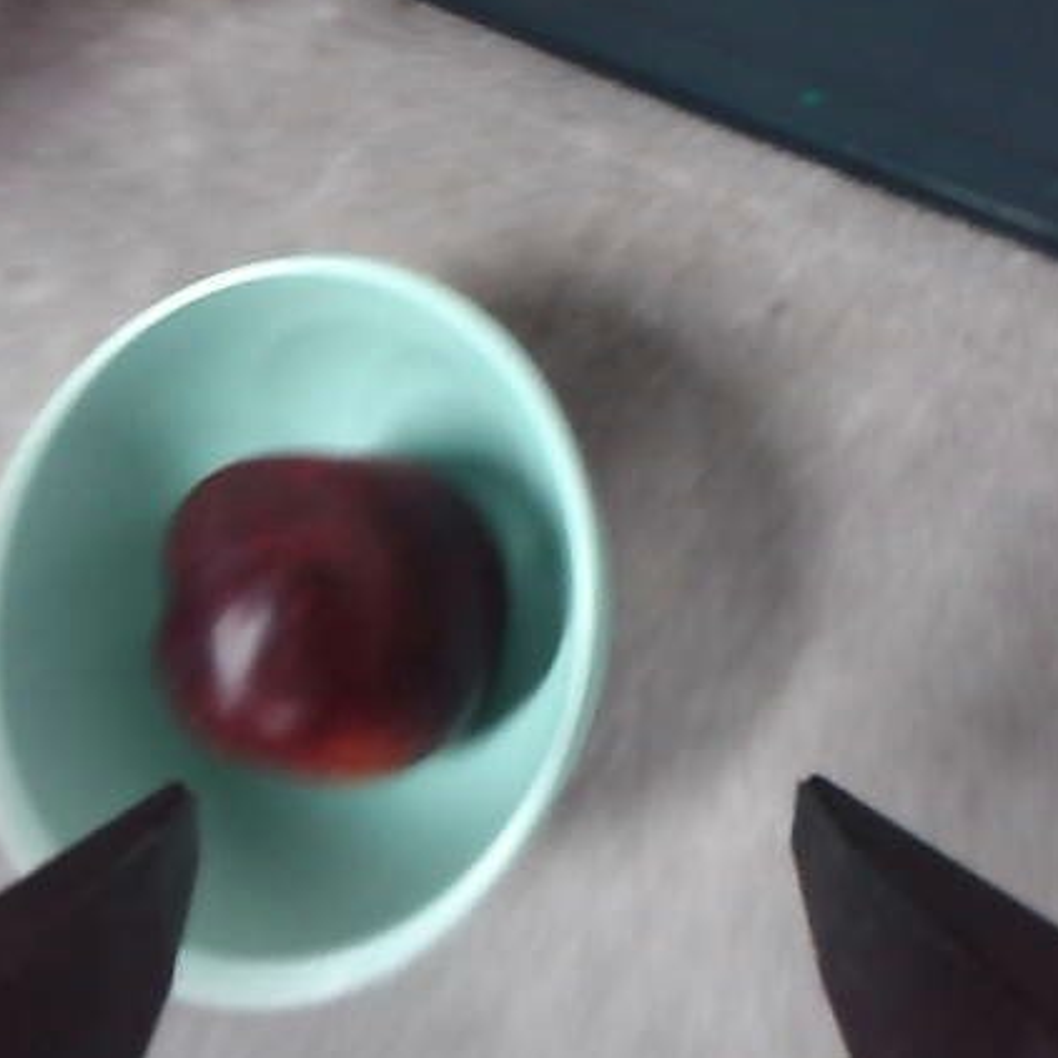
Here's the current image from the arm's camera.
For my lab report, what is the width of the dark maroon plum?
~0.059 meters
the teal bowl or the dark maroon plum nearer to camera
The dark maroon plum
